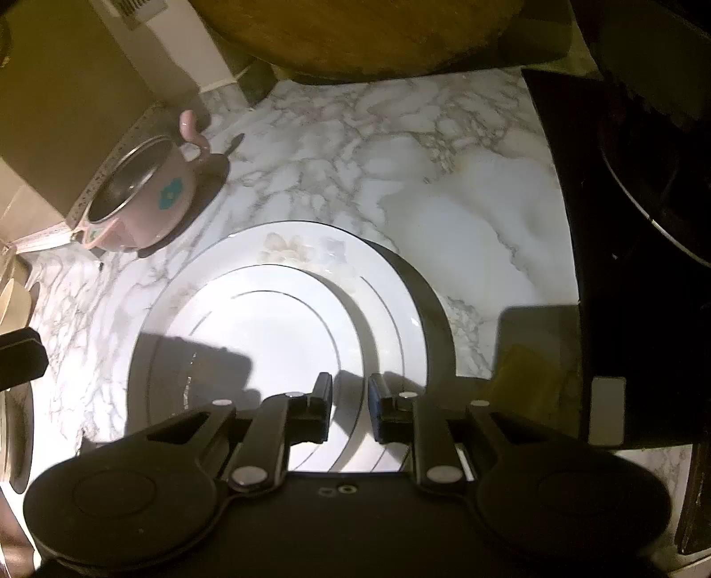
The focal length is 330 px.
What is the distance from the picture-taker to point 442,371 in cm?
18.5

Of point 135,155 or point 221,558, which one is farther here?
point 135,155

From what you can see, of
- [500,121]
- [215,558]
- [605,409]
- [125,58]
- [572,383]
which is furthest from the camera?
[125,58]

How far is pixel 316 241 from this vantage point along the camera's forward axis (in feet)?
0.699

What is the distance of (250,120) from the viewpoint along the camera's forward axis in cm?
38.1

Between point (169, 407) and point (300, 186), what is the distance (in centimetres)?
21.5

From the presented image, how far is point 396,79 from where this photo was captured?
34.0cm

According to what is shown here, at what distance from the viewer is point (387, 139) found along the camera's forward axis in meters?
0.288

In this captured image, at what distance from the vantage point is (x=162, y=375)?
8.04 inches

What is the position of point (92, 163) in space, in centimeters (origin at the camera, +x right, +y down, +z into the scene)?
(-33.8, -18.1, 31.4)

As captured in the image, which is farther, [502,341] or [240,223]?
[240,223]

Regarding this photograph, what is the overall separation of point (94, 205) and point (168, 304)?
0.195 metres

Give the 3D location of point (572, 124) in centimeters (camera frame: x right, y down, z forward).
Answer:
(21.9, -17.2, 23.6)

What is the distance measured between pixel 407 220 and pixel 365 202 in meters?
0.040

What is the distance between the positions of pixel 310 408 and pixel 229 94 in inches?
17.44

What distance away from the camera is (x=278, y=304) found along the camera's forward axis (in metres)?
0.215

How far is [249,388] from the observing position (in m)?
0.191

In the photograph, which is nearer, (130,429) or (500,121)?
(130,429)

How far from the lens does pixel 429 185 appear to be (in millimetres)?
249

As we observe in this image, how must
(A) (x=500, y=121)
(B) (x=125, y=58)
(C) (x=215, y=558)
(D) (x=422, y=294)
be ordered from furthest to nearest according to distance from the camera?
1. (B) (x=125, y=58)
2. (A) (x=500, y=121)
3. (D) (x=422, y=294)
4. (C) (x=215, y=558)

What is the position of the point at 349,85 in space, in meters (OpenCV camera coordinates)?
(0.002, -0.272, 0.358)

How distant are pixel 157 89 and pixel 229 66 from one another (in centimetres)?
13.6

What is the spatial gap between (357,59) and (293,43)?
8.0cm
